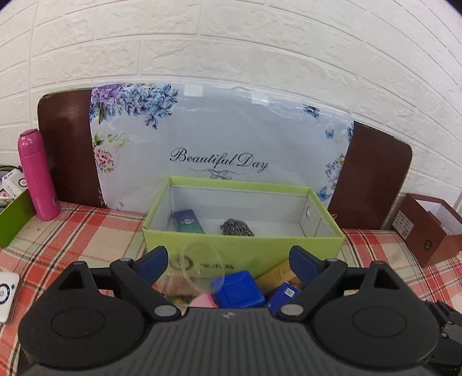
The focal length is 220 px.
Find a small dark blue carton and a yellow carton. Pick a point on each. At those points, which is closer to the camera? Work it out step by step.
Small dark blue carton: at (188, 221), depth ≈ 39.3 cm
Yellow carton: at (277, 275), depth ≈ 27.5 cm
Comparison: 27.5 < 39.3
Closer: yellow carton
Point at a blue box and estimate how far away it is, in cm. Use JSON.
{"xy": [238, 289], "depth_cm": 24.3}
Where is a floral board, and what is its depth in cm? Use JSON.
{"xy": [219, 145], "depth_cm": 35.7}
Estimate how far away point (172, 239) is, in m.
0.26
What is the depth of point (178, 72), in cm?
31.0
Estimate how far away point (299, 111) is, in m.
0.33
